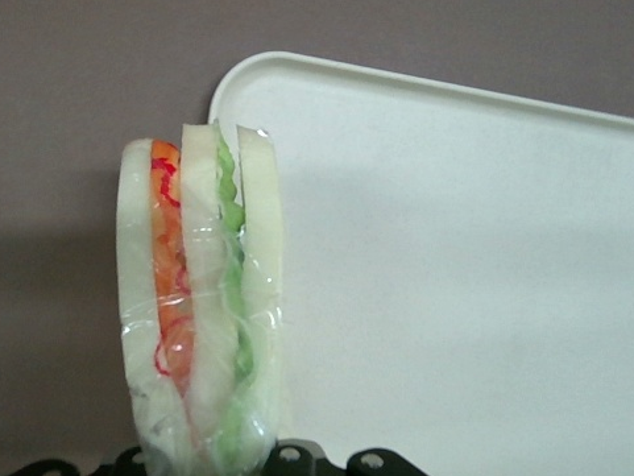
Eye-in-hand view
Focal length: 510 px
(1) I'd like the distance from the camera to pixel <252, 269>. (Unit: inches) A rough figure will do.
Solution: 5 in
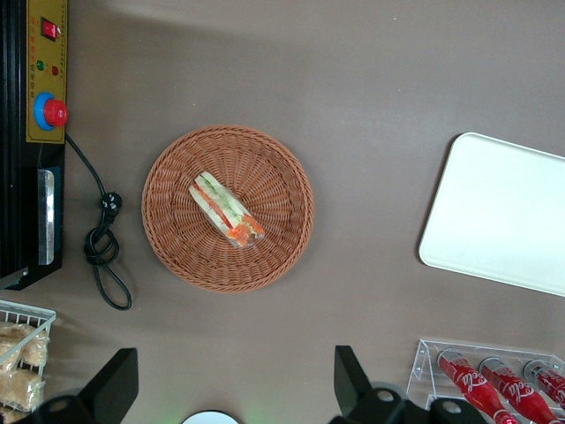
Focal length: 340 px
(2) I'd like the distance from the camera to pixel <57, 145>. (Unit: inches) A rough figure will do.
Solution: 23 in
